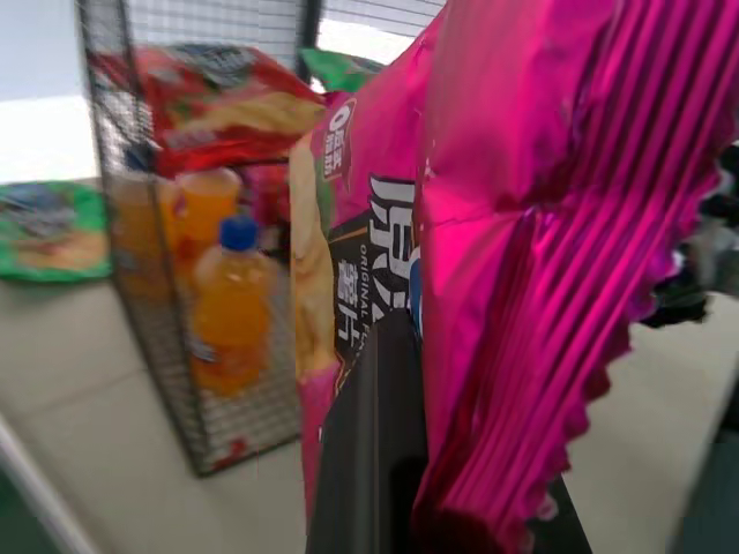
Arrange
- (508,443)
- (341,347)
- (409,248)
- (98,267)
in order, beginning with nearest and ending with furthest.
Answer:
(508,443), (409,248), (341,347), (98,267)

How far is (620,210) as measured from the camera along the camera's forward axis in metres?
0.054

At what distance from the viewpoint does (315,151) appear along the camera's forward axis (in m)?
0.154

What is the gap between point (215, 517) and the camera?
301 mm

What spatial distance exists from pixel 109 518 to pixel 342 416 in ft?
0.985

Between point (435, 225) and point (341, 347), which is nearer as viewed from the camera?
point (435, 225)

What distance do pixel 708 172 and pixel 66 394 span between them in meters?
0.416

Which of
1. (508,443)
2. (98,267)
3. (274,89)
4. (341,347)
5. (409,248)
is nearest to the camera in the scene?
(508,443)

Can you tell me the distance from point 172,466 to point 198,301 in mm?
120

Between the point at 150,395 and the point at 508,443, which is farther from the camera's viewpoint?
the point at 150,395

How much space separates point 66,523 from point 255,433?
0.433 ft

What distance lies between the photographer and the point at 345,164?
126 mm

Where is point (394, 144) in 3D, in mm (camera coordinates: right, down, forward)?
(6, -31, 101)

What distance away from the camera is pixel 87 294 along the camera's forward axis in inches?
17.24

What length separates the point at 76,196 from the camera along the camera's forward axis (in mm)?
536

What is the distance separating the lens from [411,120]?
95 mm

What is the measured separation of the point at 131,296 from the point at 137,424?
0.391 ft

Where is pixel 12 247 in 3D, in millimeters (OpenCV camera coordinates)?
(-358, -34, 448)

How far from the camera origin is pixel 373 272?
4.44 inches

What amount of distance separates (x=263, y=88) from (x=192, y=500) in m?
0.293

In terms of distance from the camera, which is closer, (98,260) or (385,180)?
(385,180)

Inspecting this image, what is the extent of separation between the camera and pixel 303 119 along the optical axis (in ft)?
1.024

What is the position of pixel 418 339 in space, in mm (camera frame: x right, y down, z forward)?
(9, 10, 78)
